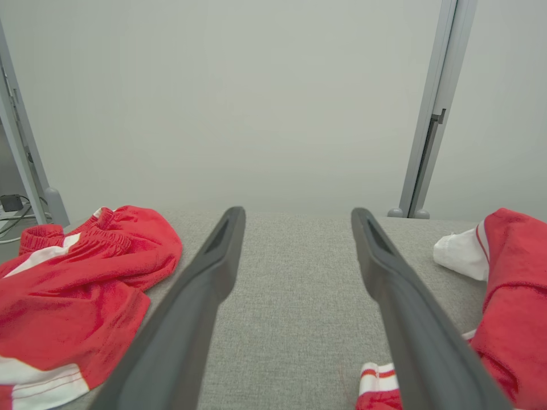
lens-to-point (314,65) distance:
0.59 m
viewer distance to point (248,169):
0.73 m
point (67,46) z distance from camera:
0.66 m
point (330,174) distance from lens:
0.70 m
